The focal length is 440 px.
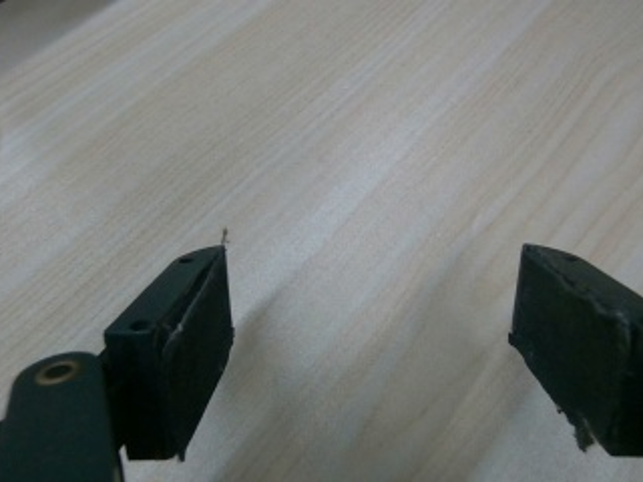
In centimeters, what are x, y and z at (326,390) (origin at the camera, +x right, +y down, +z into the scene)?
(0.1, 3.8, 11.2)

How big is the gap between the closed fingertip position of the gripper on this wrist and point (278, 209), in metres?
0.037

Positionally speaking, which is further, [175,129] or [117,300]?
[175,129]

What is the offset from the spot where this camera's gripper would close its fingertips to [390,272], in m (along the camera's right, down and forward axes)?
(0.005, 0.001, 0.010)

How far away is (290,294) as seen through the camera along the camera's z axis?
0.400 feet

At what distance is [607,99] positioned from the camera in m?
0.145

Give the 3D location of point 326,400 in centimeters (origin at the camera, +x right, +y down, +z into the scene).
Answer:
(0.1, 4.1, 11.1)

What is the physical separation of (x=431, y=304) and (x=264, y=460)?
5.8 cm

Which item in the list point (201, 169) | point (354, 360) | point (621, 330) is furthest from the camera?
point (201, 169)

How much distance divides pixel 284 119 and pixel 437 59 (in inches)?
2.34

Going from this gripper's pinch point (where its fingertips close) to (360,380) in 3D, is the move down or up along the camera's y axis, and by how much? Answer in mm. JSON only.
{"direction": "down", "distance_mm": 29}

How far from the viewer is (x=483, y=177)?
0.135 meters

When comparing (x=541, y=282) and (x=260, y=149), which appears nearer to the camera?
(x=541, y=282)

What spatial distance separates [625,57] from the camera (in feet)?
0.500

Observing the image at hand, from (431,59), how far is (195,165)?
9.0 cm

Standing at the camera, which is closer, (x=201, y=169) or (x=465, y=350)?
(x=465, y=350)

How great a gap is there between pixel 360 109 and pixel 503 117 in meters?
0.048

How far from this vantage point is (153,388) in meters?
0.064

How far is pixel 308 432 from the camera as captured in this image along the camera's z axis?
0.354 ft

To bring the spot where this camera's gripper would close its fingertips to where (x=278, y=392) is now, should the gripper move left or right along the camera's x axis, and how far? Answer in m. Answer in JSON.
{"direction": "left", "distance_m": 0.025}

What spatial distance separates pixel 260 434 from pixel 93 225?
0.078 m

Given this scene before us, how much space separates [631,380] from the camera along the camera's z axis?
6.3 cm

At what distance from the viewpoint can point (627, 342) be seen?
62 millimetres

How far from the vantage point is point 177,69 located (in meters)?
0.154

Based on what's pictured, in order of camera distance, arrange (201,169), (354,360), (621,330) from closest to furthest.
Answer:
(621,330) → (354,360) → (201,169)

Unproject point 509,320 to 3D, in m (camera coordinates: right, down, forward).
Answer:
(0.052, 0.022, 0.117)
